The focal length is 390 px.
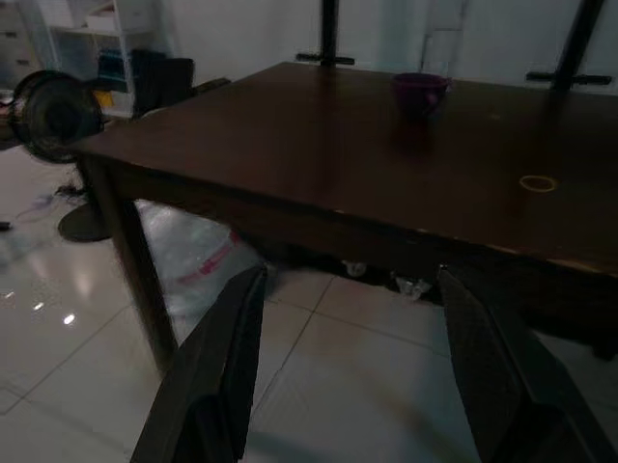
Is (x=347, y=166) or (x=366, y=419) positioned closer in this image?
(x=347, y=166)

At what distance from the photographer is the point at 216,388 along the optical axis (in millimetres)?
67

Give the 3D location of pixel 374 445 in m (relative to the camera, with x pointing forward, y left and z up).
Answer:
(0.892, -0.148, -0.494)

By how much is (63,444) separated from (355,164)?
0.923 m

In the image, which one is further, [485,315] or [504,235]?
[504,235]

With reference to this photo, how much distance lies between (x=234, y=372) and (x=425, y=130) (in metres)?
0.591

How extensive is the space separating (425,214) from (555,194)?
0.165 m

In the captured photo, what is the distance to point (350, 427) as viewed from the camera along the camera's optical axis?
92.9 cm

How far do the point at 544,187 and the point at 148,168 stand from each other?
0.471 metres

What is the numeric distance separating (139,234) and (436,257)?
471 mm

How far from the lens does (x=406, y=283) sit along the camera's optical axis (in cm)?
129.4

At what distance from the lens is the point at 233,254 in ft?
3.878

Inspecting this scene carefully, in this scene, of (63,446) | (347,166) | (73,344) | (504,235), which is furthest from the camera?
(73,344)

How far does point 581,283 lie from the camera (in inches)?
13.09

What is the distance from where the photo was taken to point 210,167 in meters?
0.485

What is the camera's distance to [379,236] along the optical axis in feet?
1.287

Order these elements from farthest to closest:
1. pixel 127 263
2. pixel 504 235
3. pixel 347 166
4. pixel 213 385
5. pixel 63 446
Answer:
pixel 63 446 → pixel 127 263 → pixel 347 166 → pixel 504 235 → pixel 213 385

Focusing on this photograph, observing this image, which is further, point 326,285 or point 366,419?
point 326,285

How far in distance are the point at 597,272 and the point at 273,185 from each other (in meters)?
0.315

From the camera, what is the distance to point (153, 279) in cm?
69.6

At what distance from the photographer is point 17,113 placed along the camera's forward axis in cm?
131.8

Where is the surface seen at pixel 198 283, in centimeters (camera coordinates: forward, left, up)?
(114.7, 32.2, -16.1)

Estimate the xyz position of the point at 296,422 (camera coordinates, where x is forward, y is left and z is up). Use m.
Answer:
(0.941, 0.029, -0.466)
